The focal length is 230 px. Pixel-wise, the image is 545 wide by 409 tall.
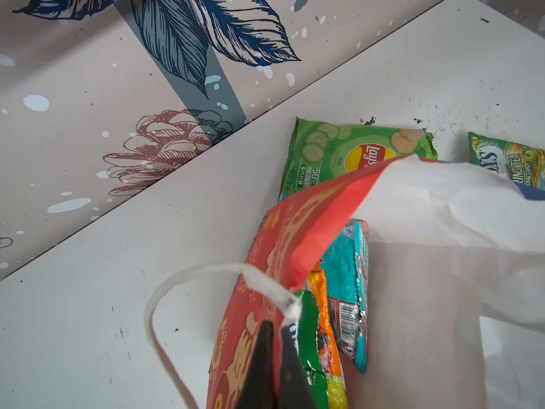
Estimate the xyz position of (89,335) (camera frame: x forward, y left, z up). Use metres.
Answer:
(0.390, 0.308, -0.206)

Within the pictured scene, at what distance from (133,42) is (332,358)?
1.331ft

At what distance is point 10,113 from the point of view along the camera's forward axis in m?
0.287

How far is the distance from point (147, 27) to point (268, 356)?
0.372 meters

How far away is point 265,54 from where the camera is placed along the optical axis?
39.7cm

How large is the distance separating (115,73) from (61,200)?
25.3 cm

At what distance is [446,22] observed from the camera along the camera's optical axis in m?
0.453

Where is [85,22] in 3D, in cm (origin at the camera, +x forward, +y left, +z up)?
(26.0, 21.5, 19.6)

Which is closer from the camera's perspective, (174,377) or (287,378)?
(287,378)

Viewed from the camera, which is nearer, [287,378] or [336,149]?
[287,378]

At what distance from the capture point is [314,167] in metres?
0.362

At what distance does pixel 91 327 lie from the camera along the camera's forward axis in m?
0.394

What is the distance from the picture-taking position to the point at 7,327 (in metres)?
0.425

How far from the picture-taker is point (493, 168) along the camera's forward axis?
32.1 cm

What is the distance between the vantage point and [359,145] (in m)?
0.373

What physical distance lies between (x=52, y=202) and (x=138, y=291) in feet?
0.702

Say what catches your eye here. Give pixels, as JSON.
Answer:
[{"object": "white cord handle", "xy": [149, 318]}]

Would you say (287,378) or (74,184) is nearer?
(287,378)
